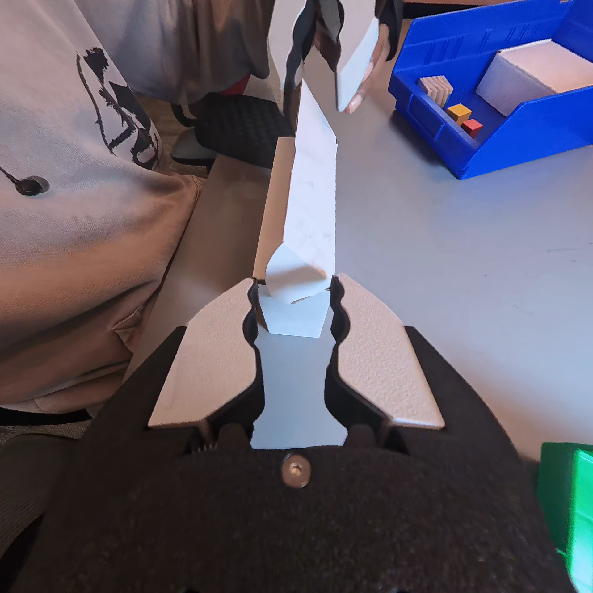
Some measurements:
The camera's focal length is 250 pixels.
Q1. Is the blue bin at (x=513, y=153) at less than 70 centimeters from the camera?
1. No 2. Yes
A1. 2.

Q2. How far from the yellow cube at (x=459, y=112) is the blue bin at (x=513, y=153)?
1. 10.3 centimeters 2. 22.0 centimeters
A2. 1.

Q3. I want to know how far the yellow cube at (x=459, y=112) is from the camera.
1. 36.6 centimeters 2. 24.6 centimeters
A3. 1.

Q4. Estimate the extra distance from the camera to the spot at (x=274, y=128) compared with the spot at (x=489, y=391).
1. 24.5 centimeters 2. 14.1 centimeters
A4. 2.

